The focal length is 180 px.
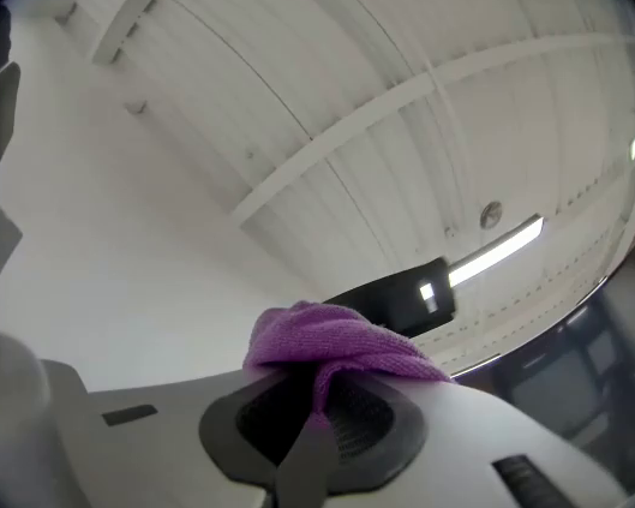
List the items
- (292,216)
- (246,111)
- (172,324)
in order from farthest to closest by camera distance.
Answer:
1. (292,216)
2. (246,111)
3. (172,324)

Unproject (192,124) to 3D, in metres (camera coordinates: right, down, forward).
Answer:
(-0.837, -0.876, 0.936)

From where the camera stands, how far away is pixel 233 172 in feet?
3.803

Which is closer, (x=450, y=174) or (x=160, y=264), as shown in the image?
(x=160, y=264)

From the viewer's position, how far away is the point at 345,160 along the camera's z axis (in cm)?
109.3

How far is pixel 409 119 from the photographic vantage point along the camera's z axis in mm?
887

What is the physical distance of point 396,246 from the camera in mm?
1483

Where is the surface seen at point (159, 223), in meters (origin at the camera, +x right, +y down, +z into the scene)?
(-0.739, -0.146, 0.690)

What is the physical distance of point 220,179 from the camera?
1180mm

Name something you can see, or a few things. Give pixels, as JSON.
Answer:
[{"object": "cloth", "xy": [331, 340]}]

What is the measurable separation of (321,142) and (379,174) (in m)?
0.464

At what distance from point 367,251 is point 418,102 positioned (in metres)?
1.143

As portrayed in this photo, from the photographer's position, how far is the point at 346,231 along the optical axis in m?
1.411

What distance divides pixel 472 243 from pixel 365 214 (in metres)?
1.136

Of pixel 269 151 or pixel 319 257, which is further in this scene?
pixel 319 257

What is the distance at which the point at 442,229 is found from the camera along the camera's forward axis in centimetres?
135.4

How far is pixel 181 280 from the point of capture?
2.247 ft

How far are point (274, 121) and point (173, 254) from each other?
93.2cm
